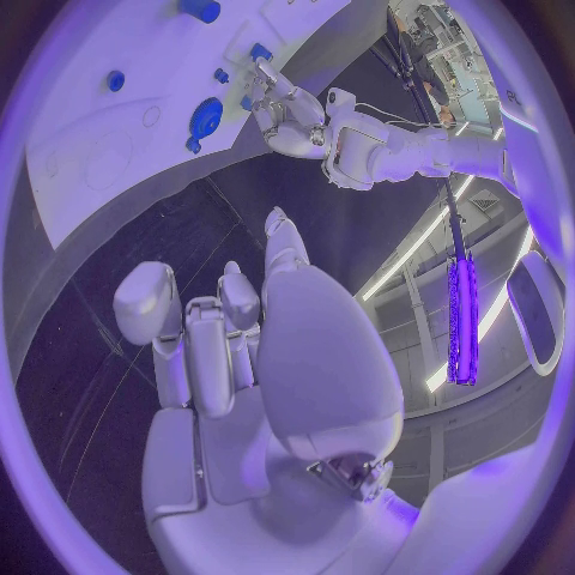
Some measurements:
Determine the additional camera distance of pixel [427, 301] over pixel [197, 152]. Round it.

1.9 metres

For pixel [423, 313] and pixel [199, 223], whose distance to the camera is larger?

Pixel [423, 313]

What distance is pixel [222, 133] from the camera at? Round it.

0.3 metres

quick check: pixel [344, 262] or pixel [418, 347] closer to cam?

Pixel [344, 262]

